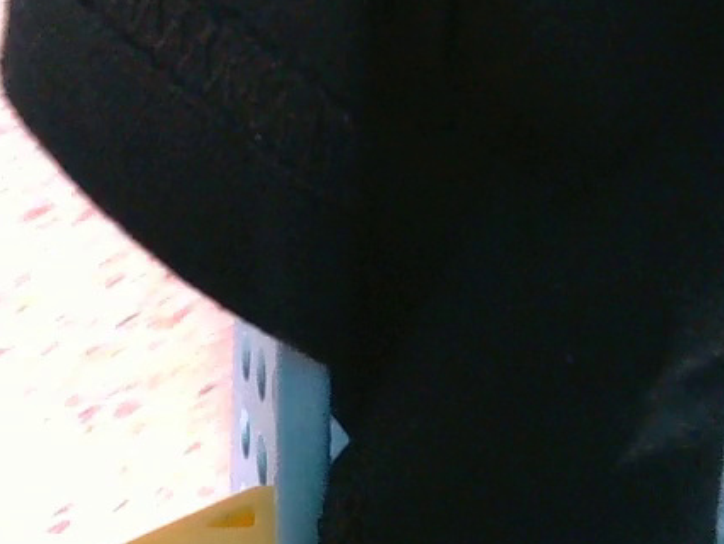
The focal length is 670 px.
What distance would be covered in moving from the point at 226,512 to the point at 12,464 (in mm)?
100

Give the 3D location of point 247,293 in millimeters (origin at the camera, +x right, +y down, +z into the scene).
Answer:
(-9, 2, 54)

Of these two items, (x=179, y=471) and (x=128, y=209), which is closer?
(x=128, y=209)

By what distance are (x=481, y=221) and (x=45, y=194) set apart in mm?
126

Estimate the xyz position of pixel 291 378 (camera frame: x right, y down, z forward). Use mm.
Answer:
(-6, 10, 60)

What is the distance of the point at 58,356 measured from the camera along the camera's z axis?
154 millimetres

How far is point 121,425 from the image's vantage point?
0.522 ft

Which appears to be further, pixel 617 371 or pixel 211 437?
pixel 211 437

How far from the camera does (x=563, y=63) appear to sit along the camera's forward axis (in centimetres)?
5.1

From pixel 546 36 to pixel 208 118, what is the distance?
2.6 cm

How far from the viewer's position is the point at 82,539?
158 millimetres

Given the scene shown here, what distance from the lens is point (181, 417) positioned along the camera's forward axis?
16.3 cm

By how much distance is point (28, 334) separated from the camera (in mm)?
151

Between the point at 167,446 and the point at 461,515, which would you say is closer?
the point at 461,515

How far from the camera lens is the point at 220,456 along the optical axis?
0.547ft

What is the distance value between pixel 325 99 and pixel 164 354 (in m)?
0.12

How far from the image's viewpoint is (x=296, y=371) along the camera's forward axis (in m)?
0.06

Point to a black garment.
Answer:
(517, 201)
